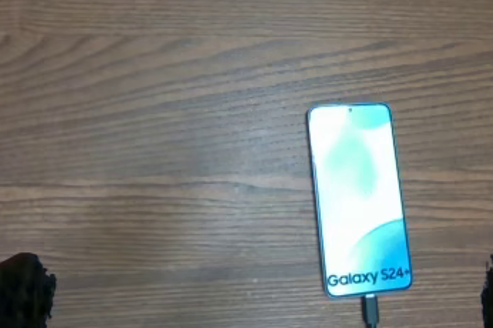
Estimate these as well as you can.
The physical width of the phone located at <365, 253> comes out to 7 cm.
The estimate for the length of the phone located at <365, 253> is 16 cm.
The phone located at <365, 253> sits 38 cm from the camera.
